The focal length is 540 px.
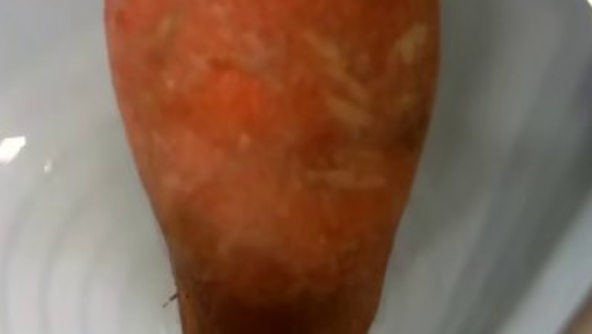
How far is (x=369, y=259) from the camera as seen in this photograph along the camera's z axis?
68 mm

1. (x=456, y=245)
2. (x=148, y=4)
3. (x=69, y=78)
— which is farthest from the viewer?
(x=456, y=245)

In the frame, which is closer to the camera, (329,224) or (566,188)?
(329,224)

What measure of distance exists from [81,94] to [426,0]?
54 millimetres

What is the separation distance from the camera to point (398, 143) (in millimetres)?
63

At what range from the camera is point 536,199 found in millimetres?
101

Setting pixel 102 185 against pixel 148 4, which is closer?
pixel 148 4

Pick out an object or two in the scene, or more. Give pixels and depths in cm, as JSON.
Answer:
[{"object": "orange carrot", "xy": [273, 150], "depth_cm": 5.8}]

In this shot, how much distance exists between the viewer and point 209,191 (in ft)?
0.200

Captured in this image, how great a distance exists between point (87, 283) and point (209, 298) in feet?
0.126

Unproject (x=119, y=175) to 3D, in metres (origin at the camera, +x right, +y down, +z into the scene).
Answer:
(-0.030, 0.001, 0.089)

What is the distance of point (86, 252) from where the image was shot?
0.093 meters

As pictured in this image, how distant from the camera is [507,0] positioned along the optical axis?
0.088m

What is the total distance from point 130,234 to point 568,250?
0.275ft

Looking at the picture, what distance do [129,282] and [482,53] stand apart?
74mm

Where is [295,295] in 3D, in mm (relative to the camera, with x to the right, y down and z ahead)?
(0, 16, 66)

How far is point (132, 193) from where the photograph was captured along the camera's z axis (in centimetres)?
9.1

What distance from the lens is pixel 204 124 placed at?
0.058 metres
